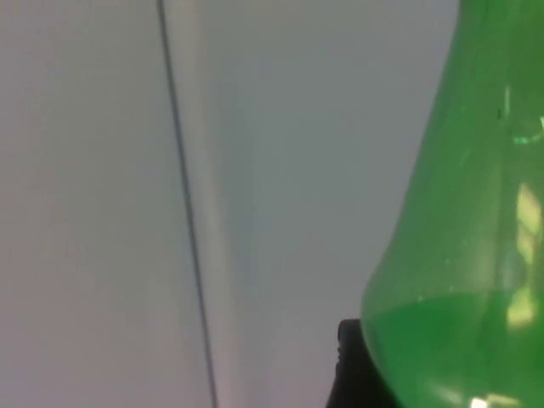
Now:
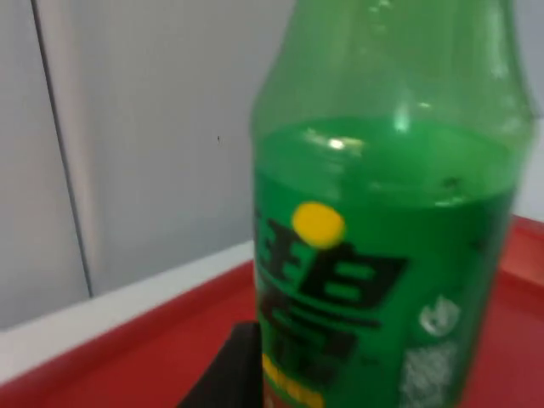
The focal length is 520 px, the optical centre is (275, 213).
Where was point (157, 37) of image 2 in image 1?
out of view
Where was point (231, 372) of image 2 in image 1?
on the gripper
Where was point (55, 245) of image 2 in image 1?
out of view
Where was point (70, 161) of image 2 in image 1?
out of view
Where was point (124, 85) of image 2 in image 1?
out of view
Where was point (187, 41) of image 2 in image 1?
out of view
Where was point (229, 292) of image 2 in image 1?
out of view
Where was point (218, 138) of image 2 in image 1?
out of view
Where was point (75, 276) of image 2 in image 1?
out of view
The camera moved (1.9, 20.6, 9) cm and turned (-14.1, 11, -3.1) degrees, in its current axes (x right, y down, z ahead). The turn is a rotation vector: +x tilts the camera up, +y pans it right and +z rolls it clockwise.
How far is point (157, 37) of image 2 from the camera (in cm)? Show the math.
Match in image 1: out of view, so can't triangulate
Depth by eye ≈ 33.1 cm
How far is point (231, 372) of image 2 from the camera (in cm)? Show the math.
Match in image 1: it moves with the camera, so can't triangulate
Depth by eye ≈ 9.0 cm
